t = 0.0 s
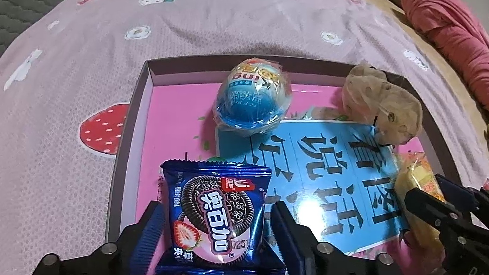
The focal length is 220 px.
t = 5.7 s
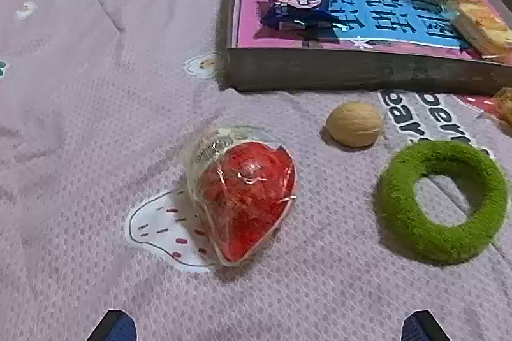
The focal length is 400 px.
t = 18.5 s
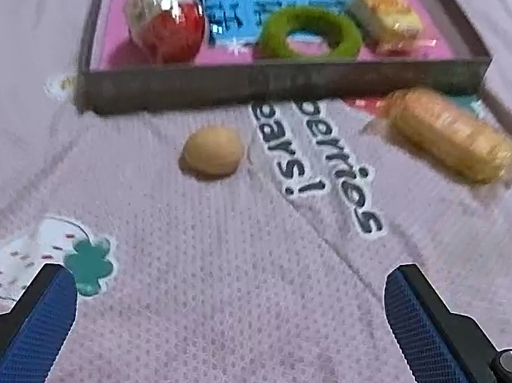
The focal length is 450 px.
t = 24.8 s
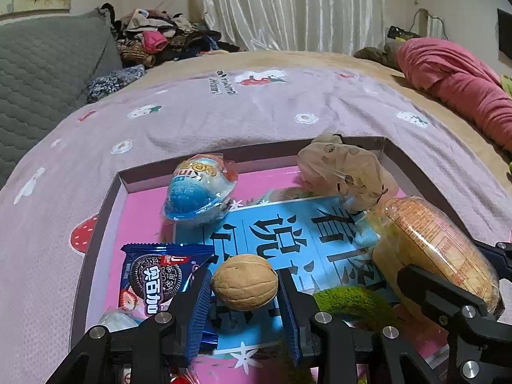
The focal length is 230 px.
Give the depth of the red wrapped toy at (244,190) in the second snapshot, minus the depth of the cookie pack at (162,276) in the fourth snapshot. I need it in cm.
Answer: 4.2 cm
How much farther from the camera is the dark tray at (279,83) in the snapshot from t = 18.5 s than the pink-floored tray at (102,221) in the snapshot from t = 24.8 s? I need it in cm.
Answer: 13.5 cm
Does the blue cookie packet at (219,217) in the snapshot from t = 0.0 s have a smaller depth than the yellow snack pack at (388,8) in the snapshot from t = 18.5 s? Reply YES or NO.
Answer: YES
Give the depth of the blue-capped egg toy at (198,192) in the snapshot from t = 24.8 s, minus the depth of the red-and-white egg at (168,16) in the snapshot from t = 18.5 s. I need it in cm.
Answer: -12.1 cm
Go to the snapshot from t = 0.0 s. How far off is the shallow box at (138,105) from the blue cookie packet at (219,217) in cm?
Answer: 10.7 cm
